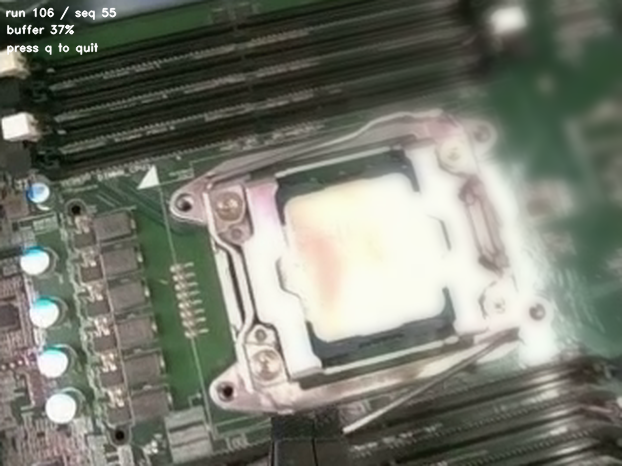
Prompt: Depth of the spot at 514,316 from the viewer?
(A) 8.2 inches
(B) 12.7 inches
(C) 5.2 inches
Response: (A)

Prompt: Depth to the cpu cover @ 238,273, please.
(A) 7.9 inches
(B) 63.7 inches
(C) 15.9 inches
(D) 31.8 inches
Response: (A)

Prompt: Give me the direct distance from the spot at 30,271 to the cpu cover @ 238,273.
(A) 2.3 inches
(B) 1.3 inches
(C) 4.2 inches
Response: (A)

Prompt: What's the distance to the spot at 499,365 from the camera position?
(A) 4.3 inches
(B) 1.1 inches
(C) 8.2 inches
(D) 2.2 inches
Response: (C)

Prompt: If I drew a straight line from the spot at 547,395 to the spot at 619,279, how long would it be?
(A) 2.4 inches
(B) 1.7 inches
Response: (B)

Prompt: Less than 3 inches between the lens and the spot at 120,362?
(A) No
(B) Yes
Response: (A)

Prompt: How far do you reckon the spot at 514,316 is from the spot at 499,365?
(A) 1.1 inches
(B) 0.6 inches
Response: (B)

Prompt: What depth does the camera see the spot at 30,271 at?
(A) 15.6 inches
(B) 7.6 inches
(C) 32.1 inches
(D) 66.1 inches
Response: (B)

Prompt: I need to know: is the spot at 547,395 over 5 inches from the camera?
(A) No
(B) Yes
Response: (B)

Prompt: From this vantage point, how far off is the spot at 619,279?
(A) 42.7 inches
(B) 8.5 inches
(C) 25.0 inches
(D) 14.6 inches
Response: (B)

